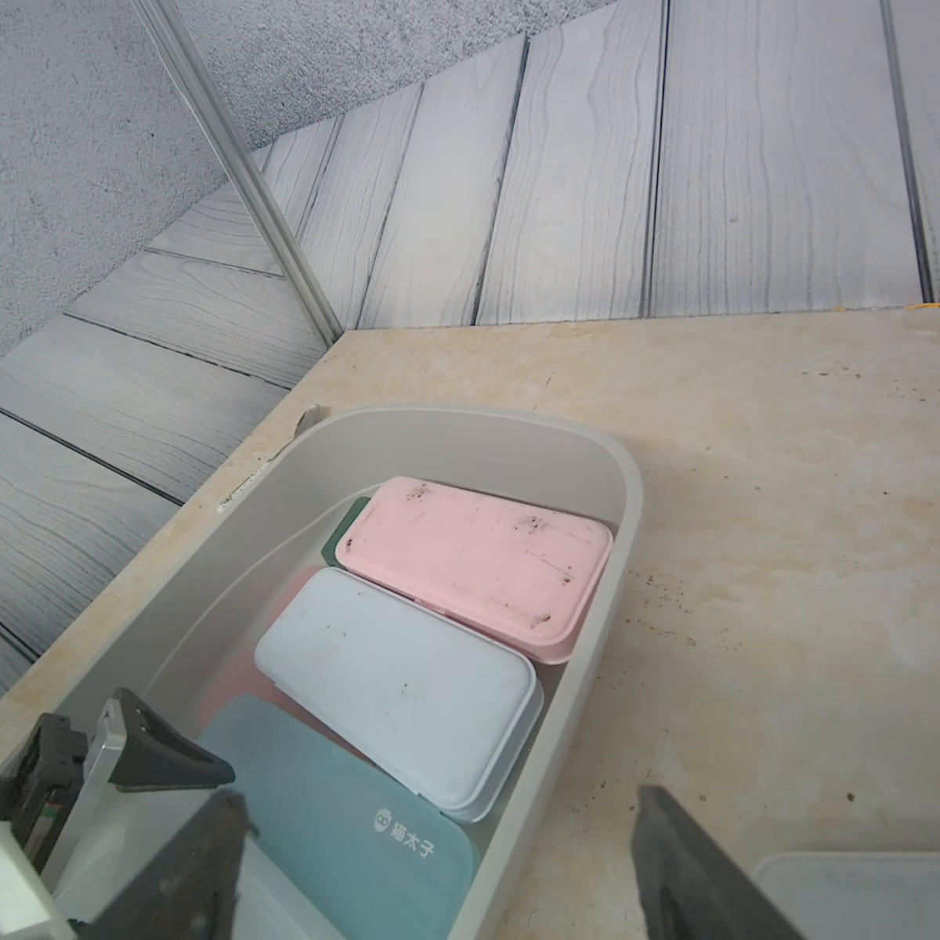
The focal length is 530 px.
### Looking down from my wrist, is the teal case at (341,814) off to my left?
yep

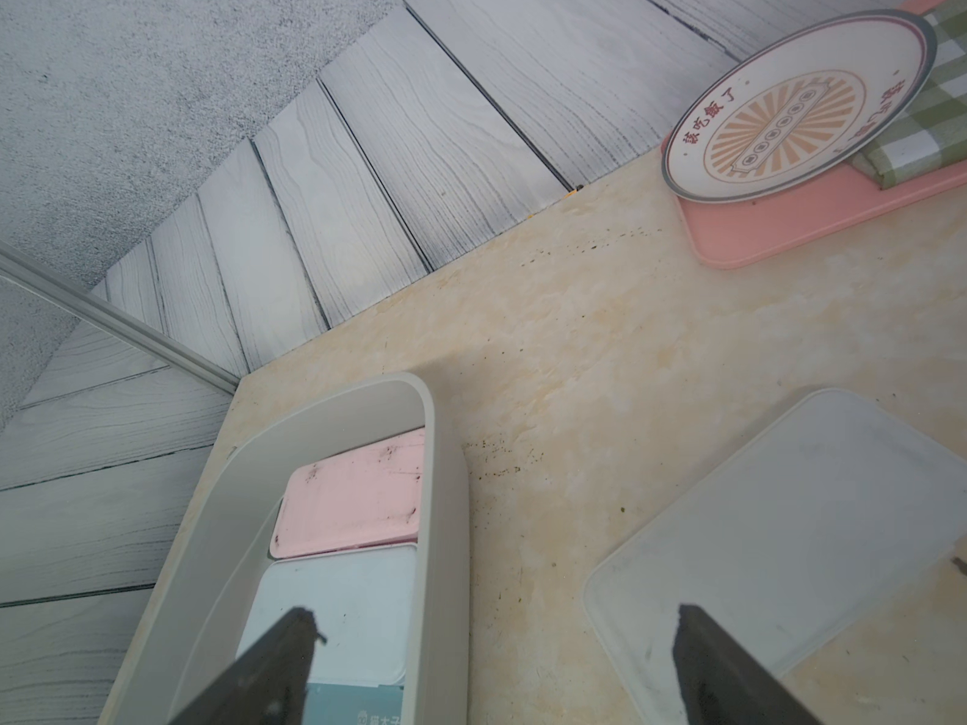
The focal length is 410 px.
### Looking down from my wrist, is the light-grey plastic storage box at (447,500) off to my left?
yep

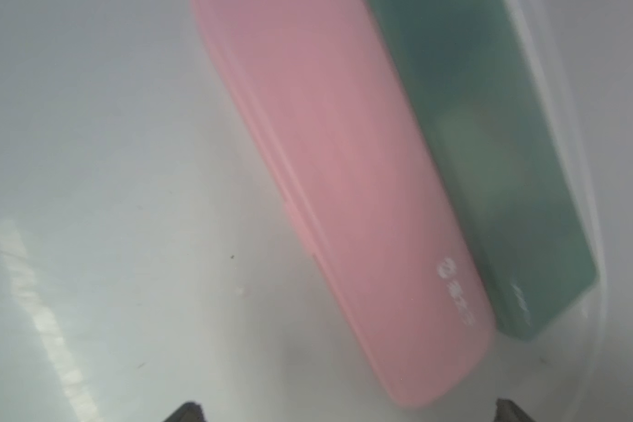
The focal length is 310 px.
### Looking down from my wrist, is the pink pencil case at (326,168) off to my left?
yep

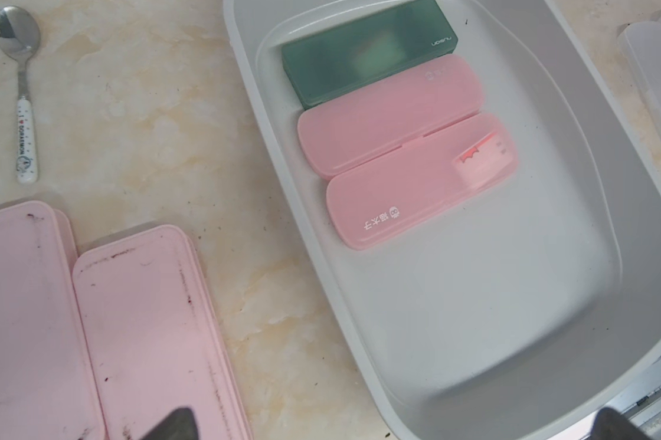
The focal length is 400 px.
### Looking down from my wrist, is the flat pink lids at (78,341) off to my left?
yep

